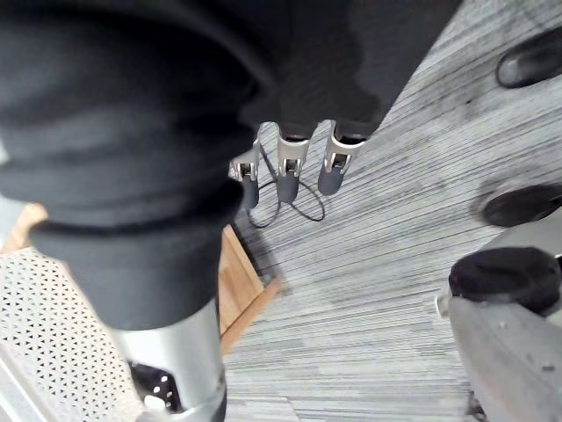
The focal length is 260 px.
1. Estimate the distance between the camera and point <352, 329>.
760 mm
2. Less than 310 mm from the camera: is that where point <550, 280> is?
yes
3. Tell me which of point <404, 179> and point <147, 342> sits nearer to the lens.
point <147, 342>
4. Range to point <462, 169>?
522 mm
5. Which one is more in the foreground, point <535, 113> or point <363, 379>?
point <535, 113>
6. Q: distance between point <462, 169> and point <147, 342>?
623 mm
